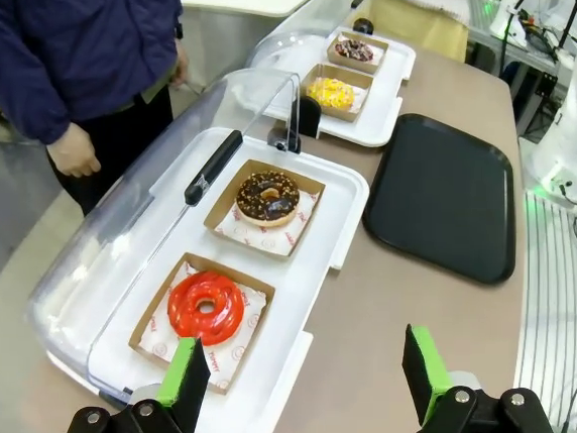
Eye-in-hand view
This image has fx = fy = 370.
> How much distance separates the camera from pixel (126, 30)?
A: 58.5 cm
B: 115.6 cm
A
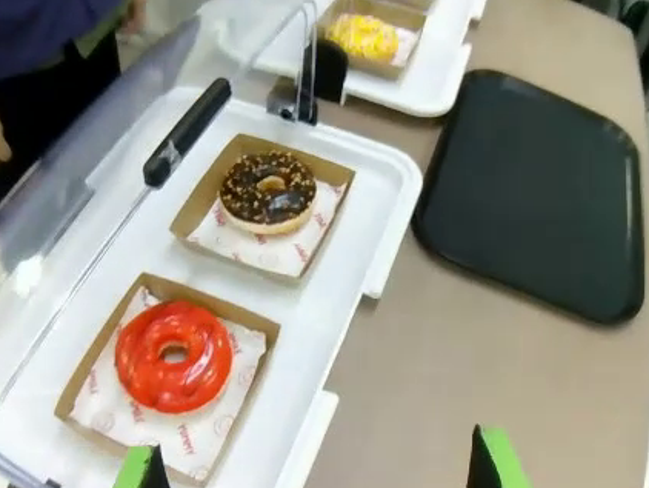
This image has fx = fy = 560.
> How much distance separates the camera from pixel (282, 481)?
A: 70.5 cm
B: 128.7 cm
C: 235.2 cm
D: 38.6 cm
D
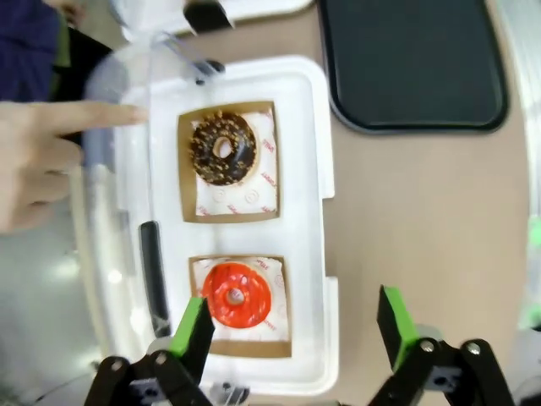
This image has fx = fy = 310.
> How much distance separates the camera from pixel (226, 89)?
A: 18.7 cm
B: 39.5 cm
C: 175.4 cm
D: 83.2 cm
B
